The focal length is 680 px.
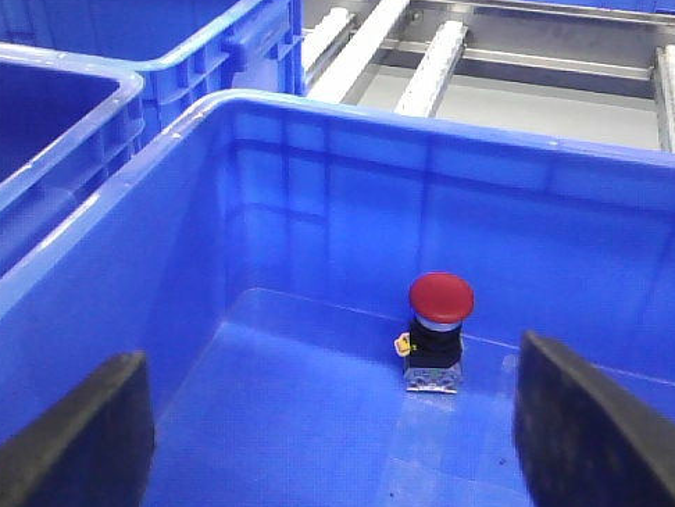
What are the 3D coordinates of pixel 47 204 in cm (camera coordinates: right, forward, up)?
(-15.0, 35.3, 2.5)

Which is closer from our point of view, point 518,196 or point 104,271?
point 104,271

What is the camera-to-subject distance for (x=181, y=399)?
42.8 cm

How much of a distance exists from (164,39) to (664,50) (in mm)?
618

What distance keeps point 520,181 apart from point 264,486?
0.723 ft

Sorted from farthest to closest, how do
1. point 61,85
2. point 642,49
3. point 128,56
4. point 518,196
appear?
point 642,49, point 128,56, point 61,85, point 518,196

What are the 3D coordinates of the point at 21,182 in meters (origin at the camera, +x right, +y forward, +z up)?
(-0.155, 0.333, 0.035)

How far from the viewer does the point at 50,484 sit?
3.18 inches

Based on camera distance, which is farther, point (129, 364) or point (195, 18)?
point (195, 18)

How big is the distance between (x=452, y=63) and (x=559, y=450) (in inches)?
32.78

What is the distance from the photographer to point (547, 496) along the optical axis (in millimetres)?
107

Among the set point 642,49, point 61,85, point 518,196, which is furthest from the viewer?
point 642,49

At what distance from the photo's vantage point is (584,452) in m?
0.093

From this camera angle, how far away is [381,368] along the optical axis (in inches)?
17.67

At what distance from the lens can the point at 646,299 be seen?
1.328ft

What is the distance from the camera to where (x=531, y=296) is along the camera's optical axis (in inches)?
16.95

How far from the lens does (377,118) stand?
15.31 inches

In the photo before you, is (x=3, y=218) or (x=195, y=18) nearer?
(x=3, y=218)

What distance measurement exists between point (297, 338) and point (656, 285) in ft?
0.737

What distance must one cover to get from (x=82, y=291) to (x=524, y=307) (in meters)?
0.266

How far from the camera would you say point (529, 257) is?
1.354 ft

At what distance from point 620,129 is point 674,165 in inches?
20.30

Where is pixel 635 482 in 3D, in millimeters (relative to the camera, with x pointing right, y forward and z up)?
(33, 79, -26)
